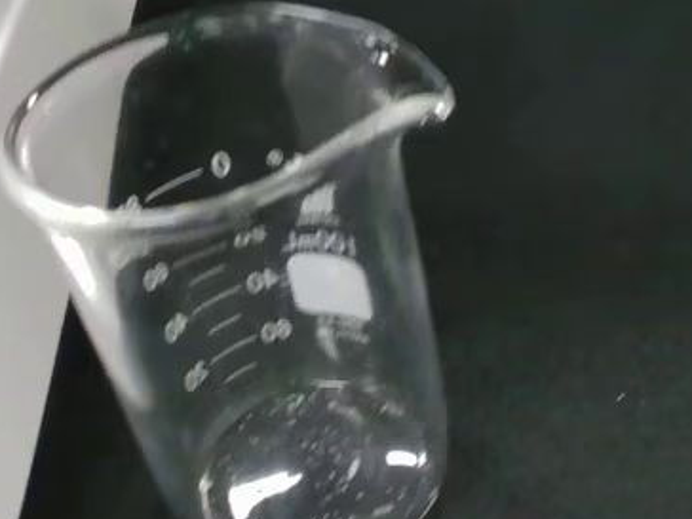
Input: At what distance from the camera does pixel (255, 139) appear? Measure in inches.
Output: 7.2 in.
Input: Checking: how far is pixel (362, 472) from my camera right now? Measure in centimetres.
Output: 19.3 cm.
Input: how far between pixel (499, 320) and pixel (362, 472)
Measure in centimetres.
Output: 5.0 cm.
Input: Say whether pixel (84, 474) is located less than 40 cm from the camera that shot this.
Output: Yes.
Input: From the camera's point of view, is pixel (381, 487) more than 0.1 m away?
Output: Yes.
